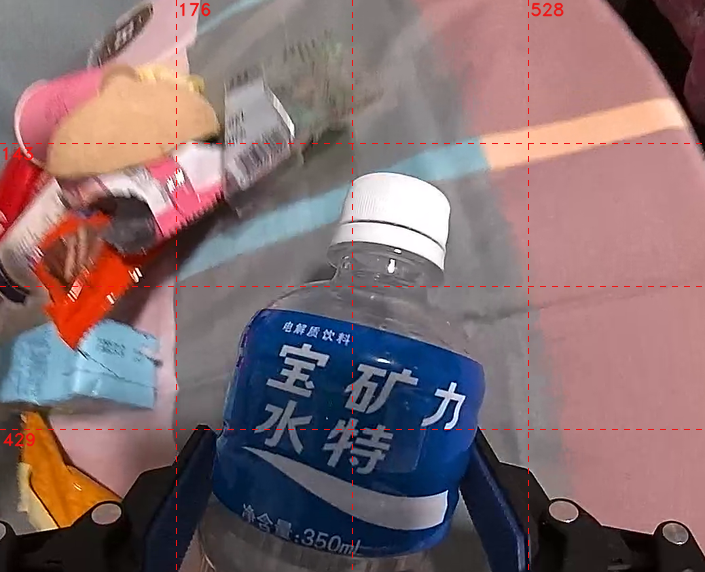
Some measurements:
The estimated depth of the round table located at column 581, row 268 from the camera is 13.0 cm.
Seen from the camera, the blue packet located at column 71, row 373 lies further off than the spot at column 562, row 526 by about 8.1 cm.
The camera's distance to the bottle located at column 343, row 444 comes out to 7.8 cm.
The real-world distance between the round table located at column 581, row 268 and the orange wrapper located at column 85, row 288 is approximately 19.6 cm.
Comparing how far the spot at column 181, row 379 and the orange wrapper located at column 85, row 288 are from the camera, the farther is the spot at column 181, row 379.
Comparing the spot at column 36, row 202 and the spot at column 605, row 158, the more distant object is the spot at column 36, row 202.
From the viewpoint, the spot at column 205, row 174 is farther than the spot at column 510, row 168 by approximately 2.4 cm.
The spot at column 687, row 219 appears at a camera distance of 11.9 cm.
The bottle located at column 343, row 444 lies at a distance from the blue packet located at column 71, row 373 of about 13.6 cm.
